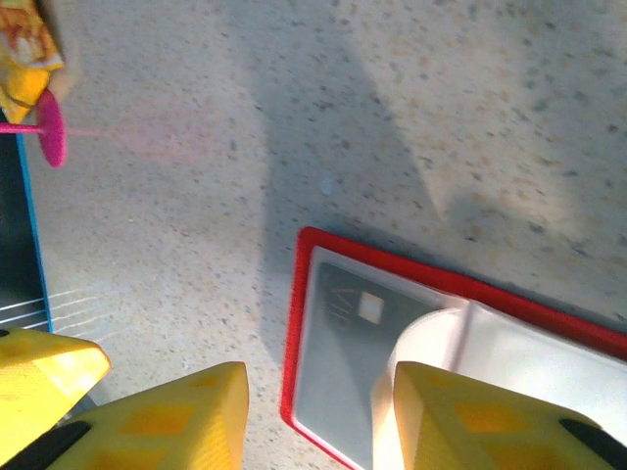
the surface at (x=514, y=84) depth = 11.2cm
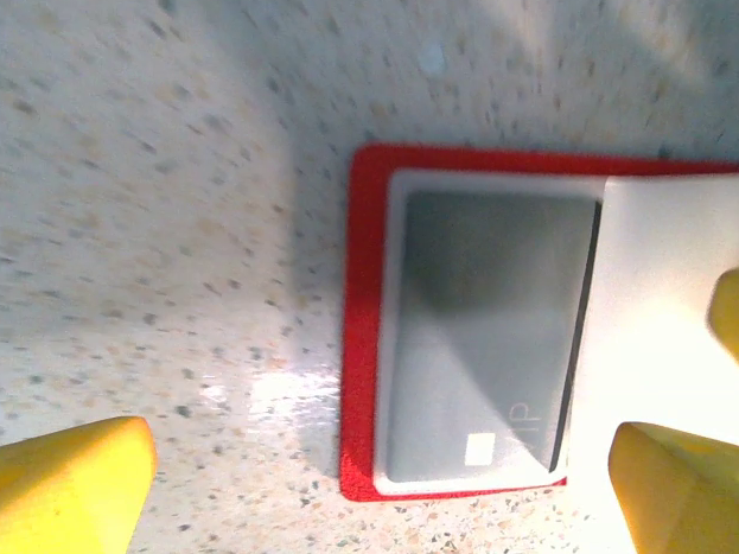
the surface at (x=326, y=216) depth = 12.3cm
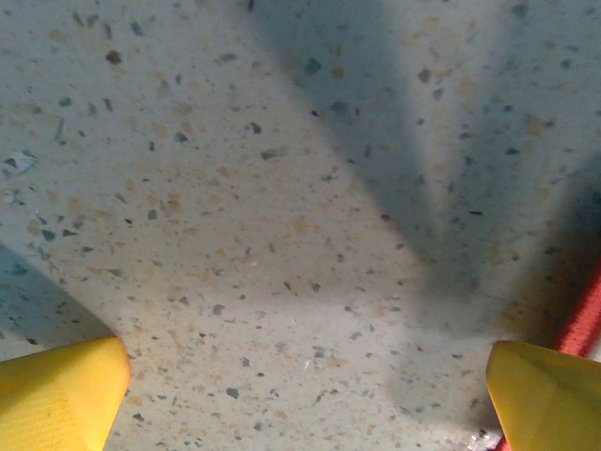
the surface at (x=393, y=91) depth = 7.1cm
